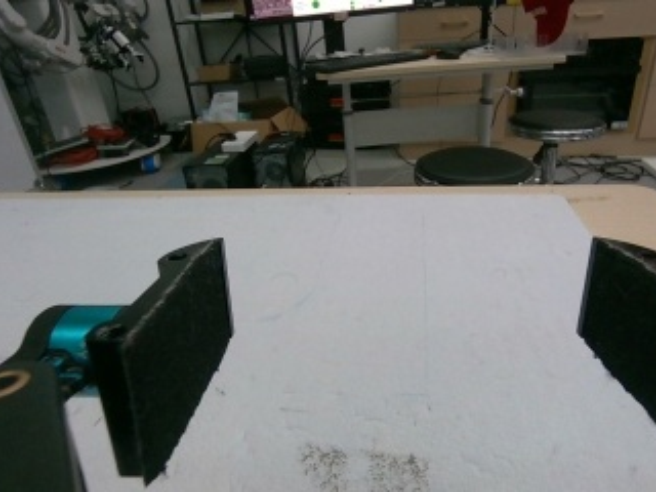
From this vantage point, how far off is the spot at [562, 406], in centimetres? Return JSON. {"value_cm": 18.6}
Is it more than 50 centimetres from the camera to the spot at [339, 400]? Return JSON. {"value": false}
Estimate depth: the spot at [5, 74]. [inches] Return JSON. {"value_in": 99.0}
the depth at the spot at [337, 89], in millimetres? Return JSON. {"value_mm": 2729}
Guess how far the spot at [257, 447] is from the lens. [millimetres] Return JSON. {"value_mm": 187}
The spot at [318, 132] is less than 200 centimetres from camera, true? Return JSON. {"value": false}
